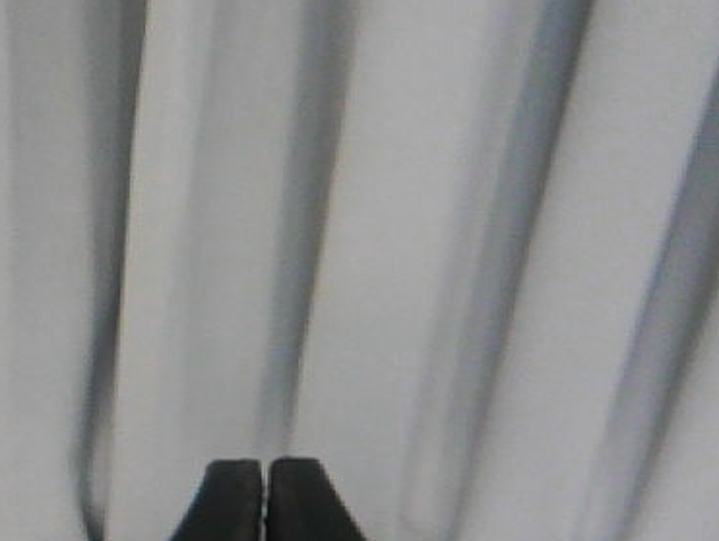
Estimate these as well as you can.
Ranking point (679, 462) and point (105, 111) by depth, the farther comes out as point (679, 462).
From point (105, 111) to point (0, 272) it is 11.0 cm.
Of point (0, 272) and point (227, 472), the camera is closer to point (227, 472).
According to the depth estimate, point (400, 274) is 54.8 cm from the camera.
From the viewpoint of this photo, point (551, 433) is 61.3 cm away.
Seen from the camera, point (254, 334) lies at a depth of 58.1 cm.
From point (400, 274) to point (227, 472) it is 44.1 cm.
